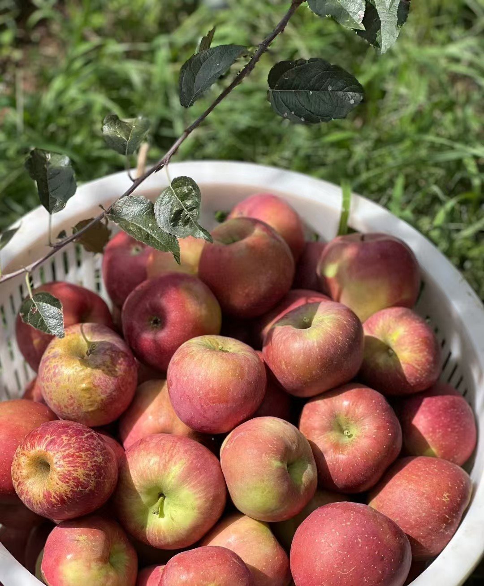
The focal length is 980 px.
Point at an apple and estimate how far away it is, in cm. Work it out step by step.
Location: (169, 491)
Edge pixels: (165, 549), (174, 436)
Apparent size = √((174 - 165)² + (549 - 436)²) = 113 px
Physical size ≈ 7.4 cm
Depth = focal length · physical size / apparent size = 980 · 7.4 / 113 = 64.2 cm
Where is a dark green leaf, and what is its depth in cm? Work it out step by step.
Location: (312, 90)
Edge pixels: (269, 85), (363, 96)
Apparent size = √((363 - 269)² + (96 - 85)²) = 95 px
Physical size ≈ 5.9 cm
Depth = focal length · physical size / apparent size = 980 · 5.9 / 95 = 60.9 cm
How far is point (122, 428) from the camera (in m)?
0.703
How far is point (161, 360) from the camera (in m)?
0.718
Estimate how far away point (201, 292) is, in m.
0.718
